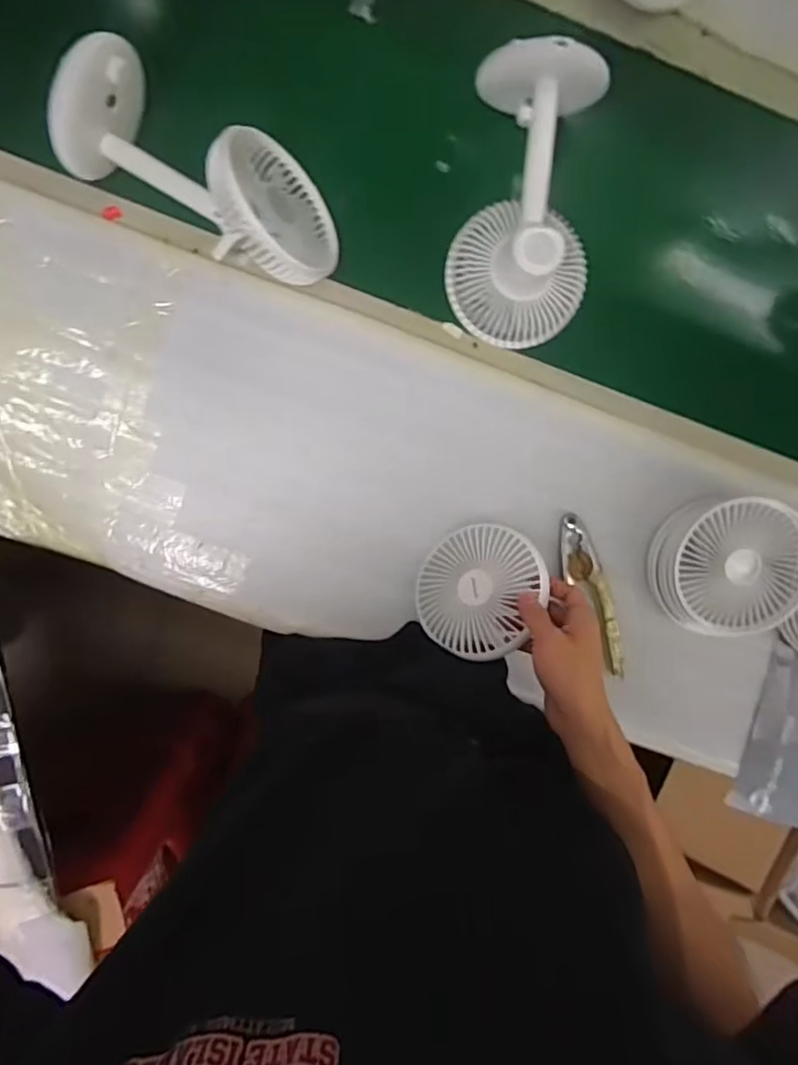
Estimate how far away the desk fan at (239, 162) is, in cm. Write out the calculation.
Edge pixels: (53, 76), (336, 267)
True size: about 29.5 cm
Size in pixels = sqrt((336 - 53)^2 + (267 - 76)^2) = 341 px
Focal length: about 620 px
Depth = focal length * true size / size in pixels = 620 * 29.5 / 341 = 53.6 cm
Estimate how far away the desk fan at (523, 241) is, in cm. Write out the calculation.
Edge pixels: (544, 36), (507, 350)
True size: about 28.1 cm
Size in pixels = sqrt((544 - 507)^2 + (350 - 36)^2) = 316 px
Depth = focal length * true size / size in pixels = 620 * 28.1 / 316 = 55.1 cm
